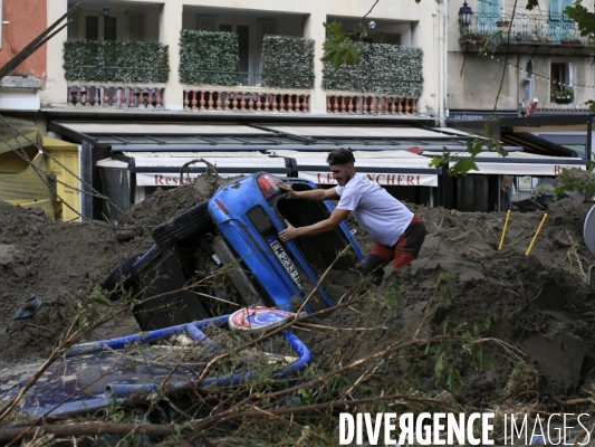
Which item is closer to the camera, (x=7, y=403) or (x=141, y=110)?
(x=7, y=403)

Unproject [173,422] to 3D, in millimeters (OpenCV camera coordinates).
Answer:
(-583, 938, 4229)

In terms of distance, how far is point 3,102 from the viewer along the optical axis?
19090 millimetres

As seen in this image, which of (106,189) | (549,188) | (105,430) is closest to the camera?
(105,430)

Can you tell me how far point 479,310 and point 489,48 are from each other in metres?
2.33

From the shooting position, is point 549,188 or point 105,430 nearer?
point 105,430

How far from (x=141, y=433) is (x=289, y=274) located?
2835 mm

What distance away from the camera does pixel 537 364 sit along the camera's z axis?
18.8ft

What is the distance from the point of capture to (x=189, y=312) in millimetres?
7052

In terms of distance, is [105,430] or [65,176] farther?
[65,176]

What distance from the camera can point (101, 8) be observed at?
21501 mm

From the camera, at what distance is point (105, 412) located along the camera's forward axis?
446 centimetres

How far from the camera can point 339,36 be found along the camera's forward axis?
5.89m

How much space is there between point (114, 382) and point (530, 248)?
8.24 metres

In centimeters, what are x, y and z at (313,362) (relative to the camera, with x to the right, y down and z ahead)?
(9, 77, 498)

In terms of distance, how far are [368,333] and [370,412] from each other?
0.89 metres

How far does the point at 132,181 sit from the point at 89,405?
12178 mm

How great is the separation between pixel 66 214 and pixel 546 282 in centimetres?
1372

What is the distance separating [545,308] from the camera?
6310 mm

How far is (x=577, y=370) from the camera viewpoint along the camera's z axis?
19.1ft

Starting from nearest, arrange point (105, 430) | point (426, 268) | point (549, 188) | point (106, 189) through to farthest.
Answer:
point (105, 430) < point (426, 268) < point (106, 189) < point (549, 188)

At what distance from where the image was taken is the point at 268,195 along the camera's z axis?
22.9ft

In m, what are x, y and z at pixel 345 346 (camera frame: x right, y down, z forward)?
(0.28, 0.71, 5.20)
